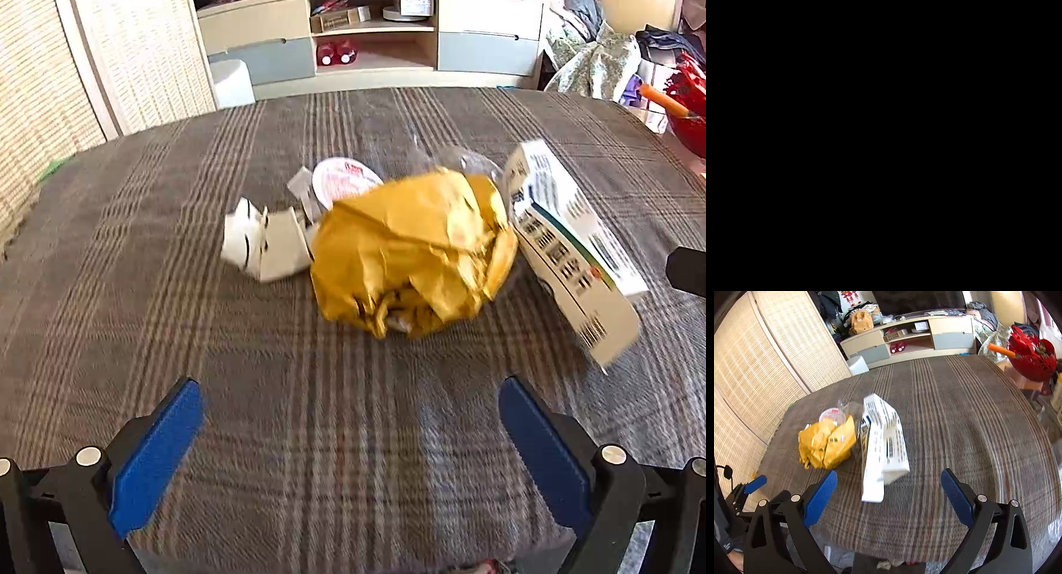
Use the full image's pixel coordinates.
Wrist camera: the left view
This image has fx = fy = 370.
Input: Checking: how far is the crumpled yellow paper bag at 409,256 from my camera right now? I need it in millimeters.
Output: 175 mm
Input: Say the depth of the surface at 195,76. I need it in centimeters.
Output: 86 cm
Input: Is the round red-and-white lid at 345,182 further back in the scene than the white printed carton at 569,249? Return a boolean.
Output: true
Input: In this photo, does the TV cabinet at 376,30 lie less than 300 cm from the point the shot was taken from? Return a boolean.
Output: true
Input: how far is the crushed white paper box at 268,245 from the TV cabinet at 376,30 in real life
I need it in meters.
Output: 1.39 m
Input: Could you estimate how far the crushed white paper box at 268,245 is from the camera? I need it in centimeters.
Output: 27 cm
